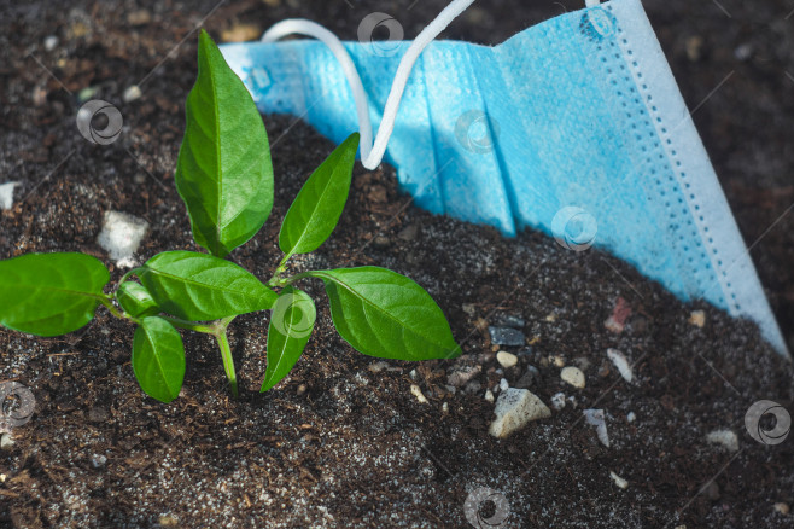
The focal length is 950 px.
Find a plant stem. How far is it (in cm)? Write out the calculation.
Position in the image: (228, 361)
Edge pixels: (221, 330), (235, 397)
Apparent span = sqrt((235 - 221)^2 + (397 - 330)^2) = 68 px
Real span ≈ 1.6 cm
Depth = focal length * real span / apparent span = 950 * 1.6 / 68 = 22.4 cm
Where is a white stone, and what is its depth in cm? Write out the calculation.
Position in the image: (517, 412)
Edge pixels: (489, 429), (539, 399)
Apparent span = sqrt((539 - 489)^2 + (429 - 399)^2) = 58 px
Real span ≈ 1.4 cm
Depth = focal length * real span / apparent span = 950 * 1.4 / 58 = 22.9 cm
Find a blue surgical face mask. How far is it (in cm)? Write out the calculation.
Position in the image: (532, 132)
Edge pixels: (228, 45), (735, 224)
Apparent span = sqrt((735 - 228)^2 + (224 - 45)^2) = 538 px
Real span ≈ 14.3 cm
Depth = focal length * real span / apparent span = 950 * 14.3 / 538 = 25.3 cm
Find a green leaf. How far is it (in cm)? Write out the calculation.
Position in the image: (223, 158)
Edge pixels: (204, 30), (228, 250)
Apparent span = sqrt((228 - 204)^2 + (250 - 30)^2) = 221 px
Real span ≈ 5.0 cm
Depth = focal length * real span / apparent span = 950 * 5.0 / 221 = 21.5 cm
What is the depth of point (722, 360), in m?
0.25
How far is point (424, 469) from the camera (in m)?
0.22
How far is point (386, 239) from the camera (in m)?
0.26
